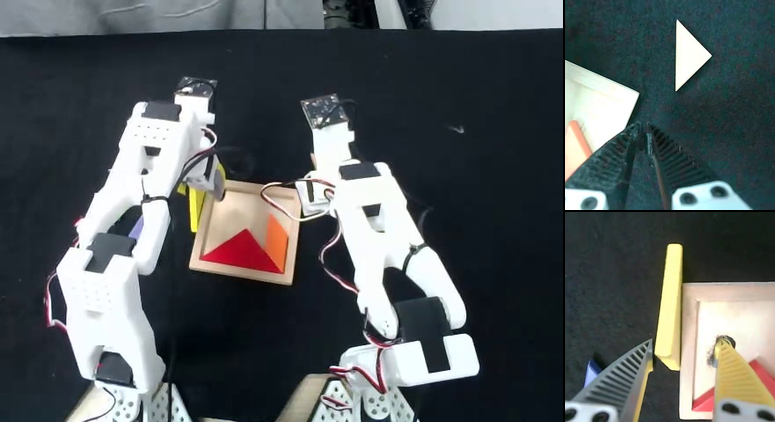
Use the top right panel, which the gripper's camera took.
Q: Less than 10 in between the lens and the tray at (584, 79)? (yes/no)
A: yes
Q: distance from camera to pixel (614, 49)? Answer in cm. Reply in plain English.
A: Pixel (614, 49) has a depth from the camera of 14.1 cm.
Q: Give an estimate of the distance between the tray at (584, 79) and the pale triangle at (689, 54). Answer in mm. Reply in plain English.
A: distance from the tray at (584, 79) to the pale triangle at (689, 54) is roughly 78 mm
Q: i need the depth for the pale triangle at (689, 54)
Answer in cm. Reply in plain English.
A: From the viewpoint of this photo, the pale triangle at (689, 54) is 13.8 cm away.
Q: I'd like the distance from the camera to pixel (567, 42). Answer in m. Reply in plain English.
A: The camera is separated from pixel (567, 42) by 0.139 m.
